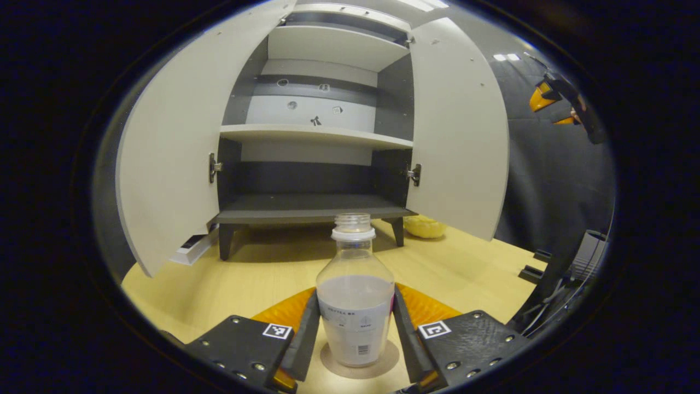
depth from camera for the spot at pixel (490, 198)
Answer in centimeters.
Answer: Around 23.6 centimeters
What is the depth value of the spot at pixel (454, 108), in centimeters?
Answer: Around 29.1 centimeters
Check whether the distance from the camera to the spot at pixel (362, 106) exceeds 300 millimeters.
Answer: Yes
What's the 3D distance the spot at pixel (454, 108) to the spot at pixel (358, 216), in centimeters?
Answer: Around 37.5 centimeters
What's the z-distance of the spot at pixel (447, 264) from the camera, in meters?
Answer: Around 0.384 meters
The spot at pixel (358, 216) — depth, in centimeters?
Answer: Around 12.8 centimeters
